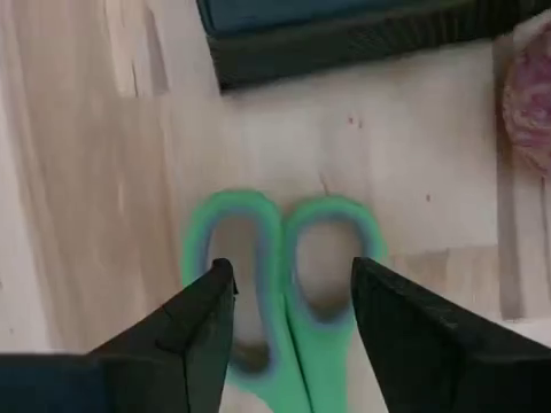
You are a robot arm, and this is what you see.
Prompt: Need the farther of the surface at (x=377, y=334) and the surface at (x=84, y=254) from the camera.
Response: the surface at (x=84, y=254)

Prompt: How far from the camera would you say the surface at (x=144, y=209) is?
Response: 132 millimeters

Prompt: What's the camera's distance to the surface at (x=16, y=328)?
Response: 132 millimeters

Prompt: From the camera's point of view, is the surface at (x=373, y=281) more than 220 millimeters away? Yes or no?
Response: no

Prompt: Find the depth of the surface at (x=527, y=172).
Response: 141 millimeters

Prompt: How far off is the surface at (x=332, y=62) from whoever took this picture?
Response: 124 millimeters

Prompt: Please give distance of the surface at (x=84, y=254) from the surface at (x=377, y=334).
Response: 104 millimeters

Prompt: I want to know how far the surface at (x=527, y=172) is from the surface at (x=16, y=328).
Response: 198 millimeters

